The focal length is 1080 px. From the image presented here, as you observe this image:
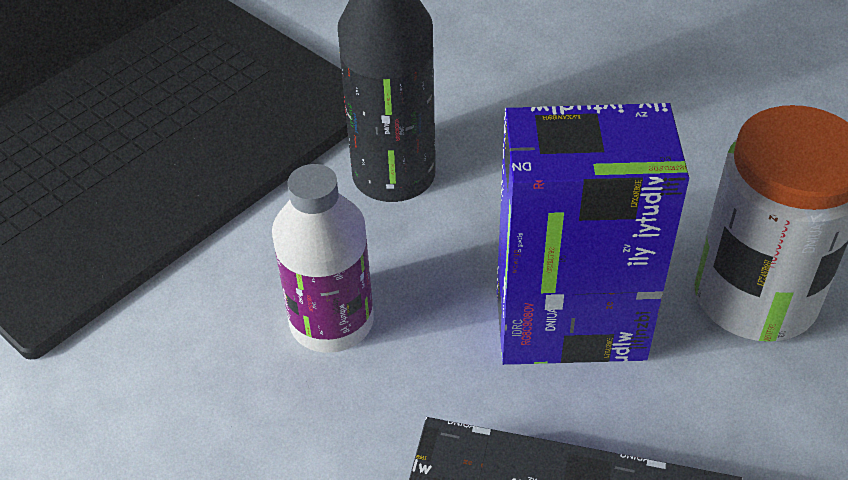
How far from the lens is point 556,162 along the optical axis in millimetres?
608

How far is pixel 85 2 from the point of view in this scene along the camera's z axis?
0.923 metres

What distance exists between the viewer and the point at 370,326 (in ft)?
2.464

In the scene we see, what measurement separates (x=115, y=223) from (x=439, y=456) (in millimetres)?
322

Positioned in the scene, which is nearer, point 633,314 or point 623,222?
point 623,222

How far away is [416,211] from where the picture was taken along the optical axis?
82.6 centimetres

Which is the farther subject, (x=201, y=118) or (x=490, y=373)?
(x=201, y=118)

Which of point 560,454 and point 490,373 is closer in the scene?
point 560,454

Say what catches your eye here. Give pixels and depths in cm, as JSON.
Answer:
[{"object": "box", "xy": [586, 230], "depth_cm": 63.0}, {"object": "bottle", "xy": [323, 262], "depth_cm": 67.0}]

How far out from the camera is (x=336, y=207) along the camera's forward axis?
2.187 ft

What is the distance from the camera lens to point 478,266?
2.586 feet

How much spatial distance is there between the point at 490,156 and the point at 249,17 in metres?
0.270

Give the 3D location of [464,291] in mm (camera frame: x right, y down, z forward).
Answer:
(29, 37, 773)

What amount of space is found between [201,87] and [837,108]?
20.73 inches

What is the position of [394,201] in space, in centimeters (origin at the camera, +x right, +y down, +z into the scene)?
(-2.3, -3.0, 83.2)

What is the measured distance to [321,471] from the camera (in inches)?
26.78

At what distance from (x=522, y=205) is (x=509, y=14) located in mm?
416

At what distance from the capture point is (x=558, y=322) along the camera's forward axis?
2.282 feet
